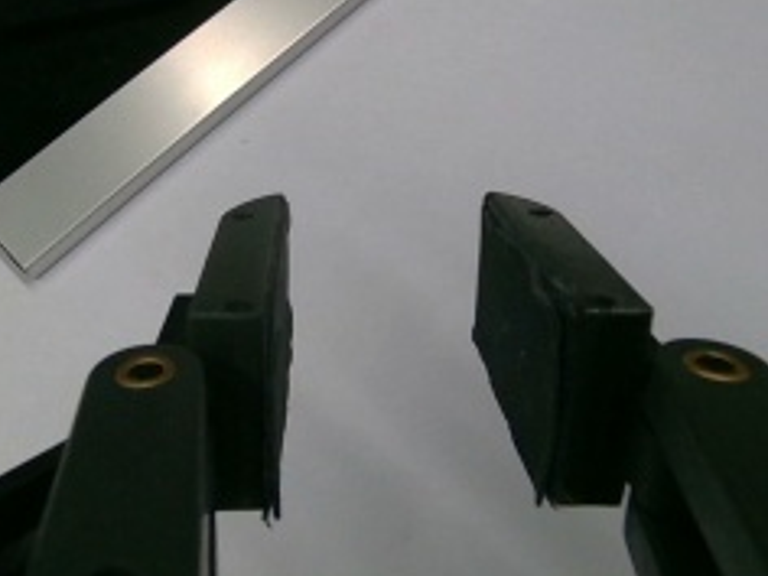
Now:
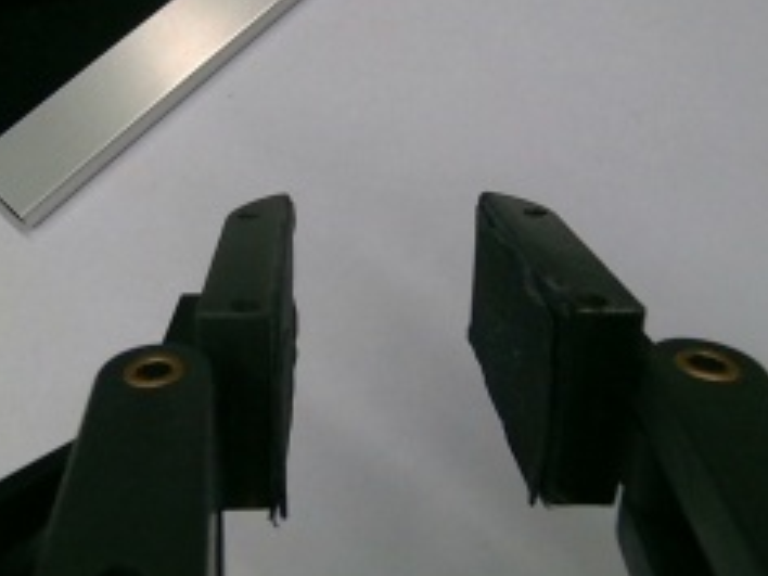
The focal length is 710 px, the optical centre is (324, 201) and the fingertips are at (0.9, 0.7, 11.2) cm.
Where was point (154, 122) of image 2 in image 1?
[164, 168]
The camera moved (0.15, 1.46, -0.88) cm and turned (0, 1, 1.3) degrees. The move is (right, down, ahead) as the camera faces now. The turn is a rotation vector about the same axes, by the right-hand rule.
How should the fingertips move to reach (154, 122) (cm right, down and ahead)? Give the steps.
Same point in image 1: (164, 168)
Lens distortion: small
Corrected for the turn = (164, 168) rotated by (0, -1, -1.3) degrees = (150, 172)
Parallax in y = 172 - 122 = 50 px
Pixels from centre = 172 - 201 = -29 px
Depth = (focal length * move down - pixels from centre * move ahead) / parallax = (710 * 1.46 - (-29) * (-0.88)) / 50 = (1036.6 - 25.52) / 50 = 1011.08 / 50 = 20.2 cm
Right of the camera = (x - centre x) * depth / focal length = (154 - 324) * 20.2 / 710 = -4.8 cm
Down from the camera = (y - centre y) * depth / focal length = (122 - 201) * 20.2 / 710 = -2.2 cm
From the fingertips = (right, down, depth) - fingertips = (-4.8, -2.2, 20.2) - (0.9, 0.7, 11.2) = (-5.7, -2.9, 9.0) cm
Between the fingers? no
